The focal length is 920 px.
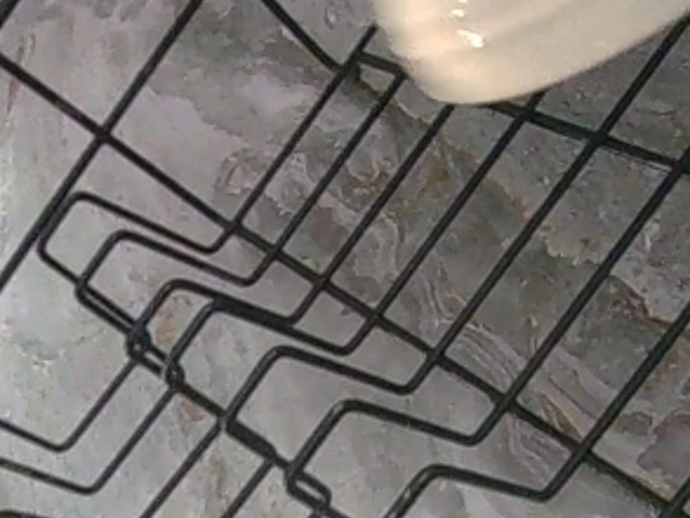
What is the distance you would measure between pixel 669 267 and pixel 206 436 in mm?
159

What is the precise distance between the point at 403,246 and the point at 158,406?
0.109m

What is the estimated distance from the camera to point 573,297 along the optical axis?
0.939ft

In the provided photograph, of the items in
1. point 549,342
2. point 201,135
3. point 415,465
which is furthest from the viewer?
point 201,135

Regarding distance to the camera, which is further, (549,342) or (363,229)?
(363,229)

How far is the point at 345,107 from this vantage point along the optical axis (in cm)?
36.7

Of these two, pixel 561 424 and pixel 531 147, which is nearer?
pixel 561 424

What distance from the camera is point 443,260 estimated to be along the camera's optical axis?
1.027 feet

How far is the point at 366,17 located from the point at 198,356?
0.498 ft

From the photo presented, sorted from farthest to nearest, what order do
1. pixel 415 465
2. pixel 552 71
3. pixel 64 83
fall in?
pixel 64 83
pixel 415 465
pixel 552 71

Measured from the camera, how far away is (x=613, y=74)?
0.315m

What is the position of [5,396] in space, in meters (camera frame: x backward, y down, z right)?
(-0.389, 0.061, -0.150)

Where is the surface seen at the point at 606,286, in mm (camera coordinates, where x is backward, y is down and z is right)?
(-282, 9, 76)

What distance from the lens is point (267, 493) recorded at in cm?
30.5

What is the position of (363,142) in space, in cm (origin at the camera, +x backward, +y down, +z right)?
(-35.4, -4.3, 0.6)

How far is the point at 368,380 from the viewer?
29.2cm

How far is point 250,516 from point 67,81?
26.9cm

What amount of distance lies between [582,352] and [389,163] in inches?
4.11

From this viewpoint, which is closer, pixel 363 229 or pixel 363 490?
pixel 363 490

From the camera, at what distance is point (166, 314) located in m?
0.364

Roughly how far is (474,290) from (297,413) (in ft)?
0.235

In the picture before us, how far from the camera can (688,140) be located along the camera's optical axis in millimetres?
291

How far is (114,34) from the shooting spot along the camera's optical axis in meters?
0.468
